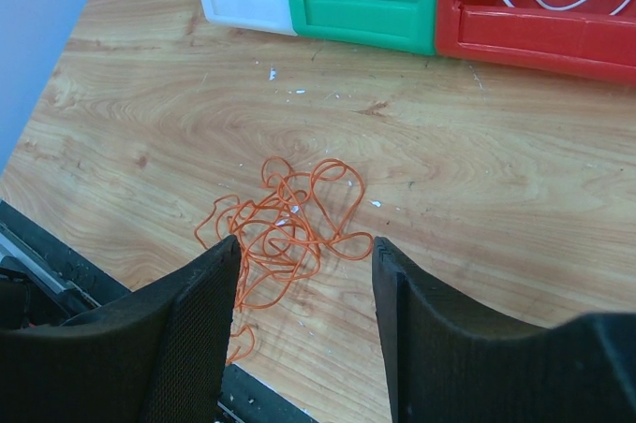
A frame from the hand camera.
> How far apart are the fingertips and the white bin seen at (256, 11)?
25.9 cm
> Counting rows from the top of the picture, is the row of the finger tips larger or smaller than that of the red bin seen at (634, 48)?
larger
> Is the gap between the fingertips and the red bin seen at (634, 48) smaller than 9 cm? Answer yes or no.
no
